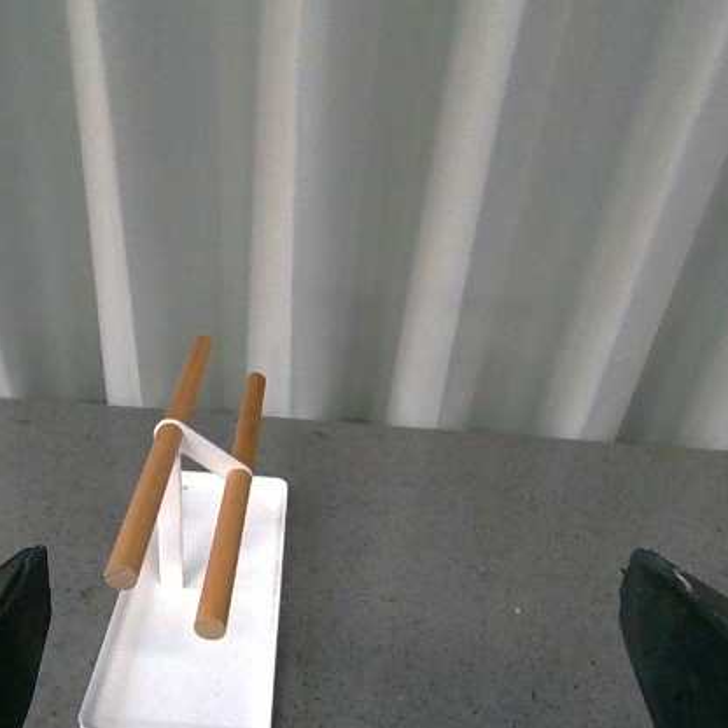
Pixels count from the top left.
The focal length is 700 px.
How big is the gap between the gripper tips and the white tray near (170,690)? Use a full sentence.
From the fingertips, the distance to the white tray near (170,690) comes to 347 mm.
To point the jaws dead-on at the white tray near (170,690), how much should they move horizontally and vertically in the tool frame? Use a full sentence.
The in-plane displacement from the gripper axis to the white tray near (170,690) amounts to 65 mm left and 272 mm down.
